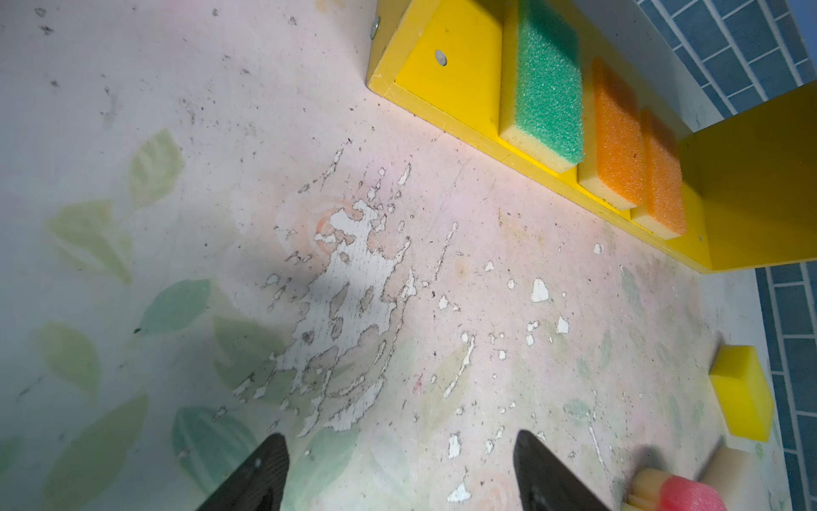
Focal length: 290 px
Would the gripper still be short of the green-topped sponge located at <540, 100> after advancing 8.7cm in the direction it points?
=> Yes.
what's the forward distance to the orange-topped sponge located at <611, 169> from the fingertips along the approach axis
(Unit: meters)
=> The orange-topped sponge located at <611, 169> is 0.191m ahead.
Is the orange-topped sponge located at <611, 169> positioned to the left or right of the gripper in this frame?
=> That's right.
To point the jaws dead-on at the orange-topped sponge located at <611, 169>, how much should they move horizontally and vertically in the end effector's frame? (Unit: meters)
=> Go 0.183m right and 0.057m up.
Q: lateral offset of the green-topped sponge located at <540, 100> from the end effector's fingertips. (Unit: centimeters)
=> That's 10.3cm right.
